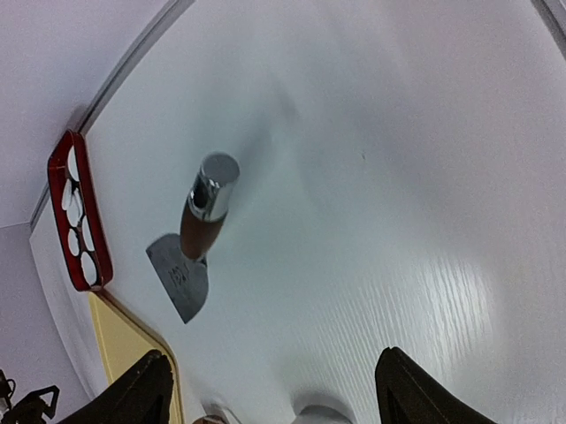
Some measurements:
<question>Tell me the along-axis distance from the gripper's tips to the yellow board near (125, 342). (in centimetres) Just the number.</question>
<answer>20.6</answer>
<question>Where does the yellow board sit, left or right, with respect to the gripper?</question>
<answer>left</answer>
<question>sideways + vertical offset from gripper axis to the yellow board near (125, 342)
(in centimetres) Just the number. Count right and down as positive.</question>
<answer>[-23.2, 26.4]</answer>
